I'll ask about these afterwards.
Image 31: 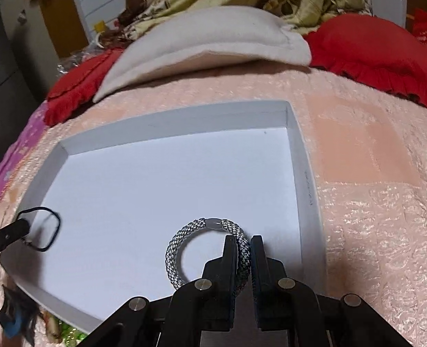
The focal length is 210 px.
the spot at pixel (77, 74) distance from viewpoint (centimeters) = 42.9
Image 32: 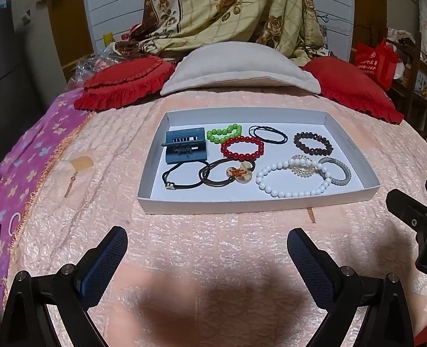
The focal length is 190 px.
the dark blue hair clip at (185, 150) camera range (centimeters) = 28.7
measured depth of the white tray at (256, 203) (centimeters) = 21.0
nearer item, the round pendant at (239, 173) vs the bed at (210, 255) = bed
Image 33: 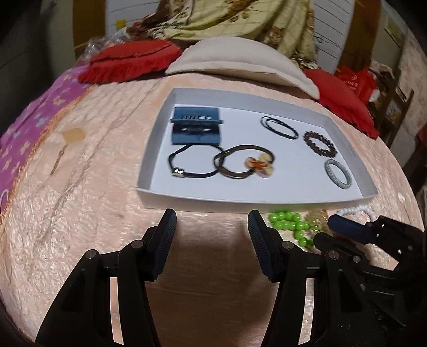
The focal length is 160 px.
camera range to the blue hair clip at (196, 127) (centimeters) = 20.4
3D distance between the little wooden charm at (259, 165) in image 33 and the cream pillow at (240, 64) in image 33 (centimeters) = 31.4
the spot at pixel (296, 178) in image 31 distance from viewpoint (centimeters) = 15.5
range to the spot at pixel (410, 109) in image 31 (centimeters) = 19.1
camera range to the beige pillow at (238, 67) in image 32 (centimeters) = 44.0
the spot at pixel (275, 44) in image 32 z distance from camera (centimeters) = 85.0
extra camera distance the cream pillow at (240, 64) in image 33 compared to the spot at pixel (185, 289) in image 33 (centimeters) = 23.8
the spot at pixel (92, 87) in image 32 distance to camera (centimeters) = 46.9
